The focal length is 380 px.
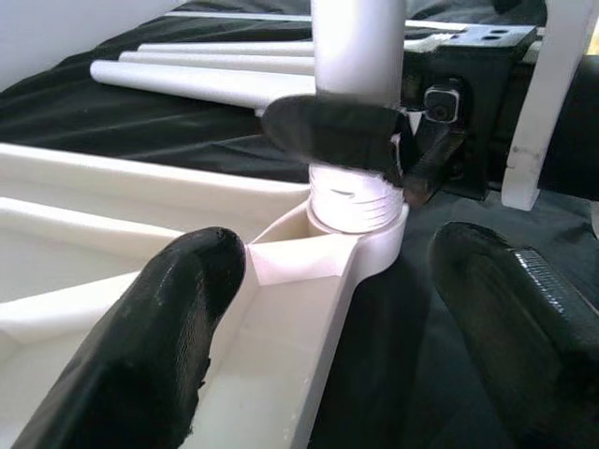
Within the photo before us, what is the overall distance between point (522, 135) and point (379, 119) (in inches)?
1.75

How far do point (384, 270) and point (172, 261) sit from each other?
17.2 centimetres

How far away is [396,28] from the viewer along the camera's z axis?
4.95 inches

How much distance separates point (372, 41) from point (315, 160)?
0.049 meters

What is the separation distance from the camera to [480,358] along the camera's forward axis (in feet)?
0.248

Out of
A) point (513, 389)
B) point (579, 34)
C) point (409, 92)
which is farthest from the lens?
point (409, 92)

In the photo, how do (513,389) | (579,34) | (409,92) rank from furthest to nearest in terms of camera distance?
1. (409,92)
2. (579,34)
3. (513,389)

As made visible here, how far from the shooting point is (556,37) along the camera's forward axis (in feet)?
0.337

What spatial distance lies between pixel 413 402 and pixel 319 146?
12.2 centimetres

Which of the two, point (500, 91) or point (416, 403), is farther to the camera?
point (416, 403)

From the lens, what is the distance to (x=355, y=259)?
0.202 metres

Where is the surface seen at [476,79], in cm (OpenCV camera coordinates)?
(5.5, -4.6, 12.0)

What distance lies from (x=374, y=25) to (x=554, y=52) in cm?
5.2

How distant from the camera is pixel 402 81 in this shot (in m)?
0.139

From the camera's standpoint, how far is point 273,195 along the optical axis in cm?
23.9

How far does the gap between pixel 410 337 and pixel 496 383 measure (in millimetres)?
131

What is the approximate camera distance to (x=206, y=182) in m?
0.252

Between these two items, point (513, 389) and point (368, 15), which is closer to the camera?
point (513, 389)

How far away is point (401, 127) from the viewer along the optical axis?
0.416 feet

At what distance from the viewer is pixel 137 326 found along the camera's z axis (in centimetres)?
6.0

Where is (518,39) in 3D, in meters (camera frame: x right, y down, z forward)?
(0.066, -0.057, 0.116)

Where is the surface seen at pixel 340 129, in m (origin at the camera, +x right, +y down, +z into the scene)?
(0.014, -0.034, 0.135)

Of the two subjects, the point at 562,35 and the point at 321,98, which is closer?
the point at 562,35
